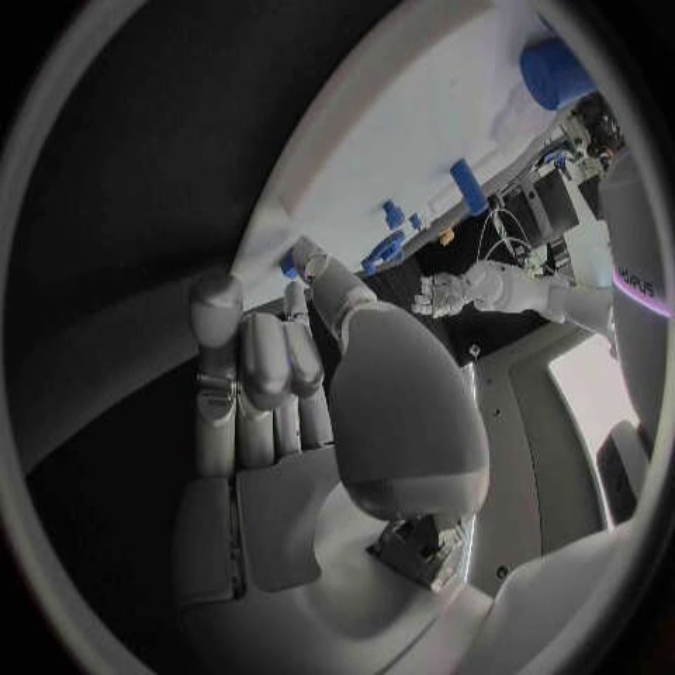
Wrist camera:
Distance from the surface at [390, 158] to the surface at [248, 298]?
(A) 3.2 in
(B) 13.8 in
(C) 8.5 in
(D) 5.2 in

(D)

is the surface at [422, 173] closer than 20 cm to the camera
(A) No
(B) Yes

(B)

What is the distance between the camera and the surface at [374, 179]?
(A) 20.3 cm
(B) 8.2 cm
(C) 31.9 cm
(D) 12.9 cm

(B)

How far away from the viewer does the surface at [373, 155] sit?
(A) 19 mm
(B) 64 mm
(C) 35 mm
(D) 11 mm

(B)

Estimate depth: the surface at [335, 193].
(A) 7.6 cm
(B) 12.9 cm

(A)

